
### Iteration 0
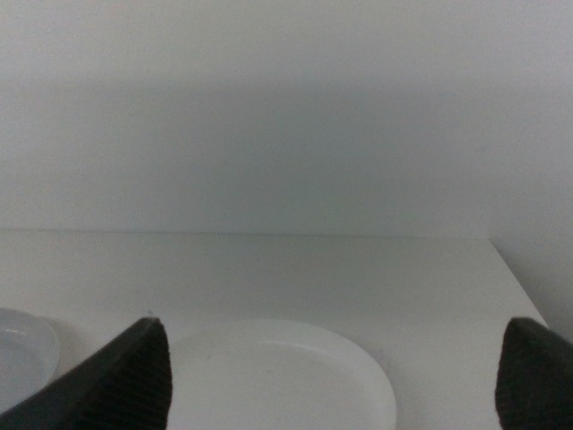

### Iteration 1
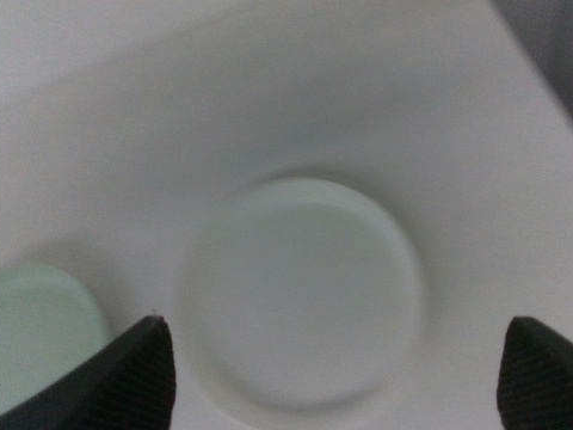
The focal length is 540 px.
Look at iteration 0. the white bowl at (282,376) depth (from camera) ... 16.5 inches
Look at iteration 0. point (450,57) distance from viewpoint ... 22.6 inches
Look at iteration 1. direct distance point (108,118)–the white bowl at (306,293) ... 11.1 inches
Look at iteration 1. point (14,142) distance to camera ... 22.1 inches
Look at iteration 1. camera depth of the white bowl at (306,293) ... 16.0 inches
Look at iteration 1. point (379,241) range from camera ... 16.1 inches
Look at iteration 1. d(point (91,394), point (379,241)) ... 13.4 inches
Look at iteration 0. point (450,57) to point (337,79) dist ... 4.8 inches
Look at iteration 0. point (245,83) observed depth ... 23.4 inches
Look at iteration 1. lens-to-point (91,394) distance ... 3.3 inches
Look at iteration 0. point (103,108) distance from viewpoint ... 24.2 inches
